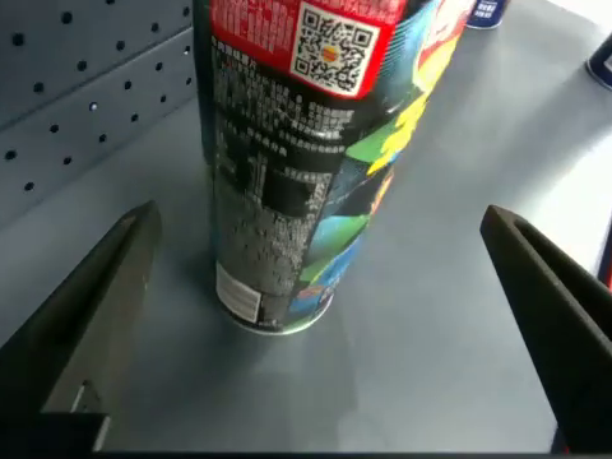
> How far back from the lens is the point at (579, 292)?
Roughly 9.5 cm.
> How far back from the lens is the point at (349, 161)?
Roughly 10.7 cm.
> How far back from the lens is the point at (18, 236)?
Roughly 22.0 cm.
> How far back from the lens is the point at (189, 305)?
Roughly 21.1 cm.
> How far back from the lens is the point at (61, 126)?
Roughly 22.3 cm.
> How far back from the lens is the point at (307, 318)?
Roughly 19.6 cm.
